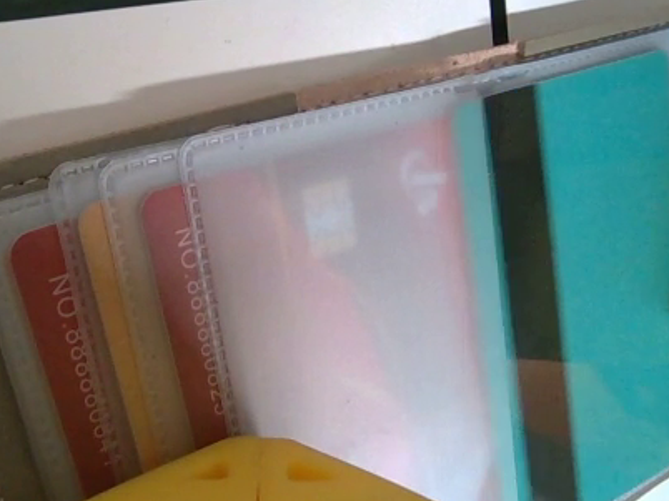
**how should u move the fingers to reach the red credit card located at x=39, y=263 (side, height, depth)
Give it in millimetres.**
27 mm left, then 34 mm up, then 0 mm forward.

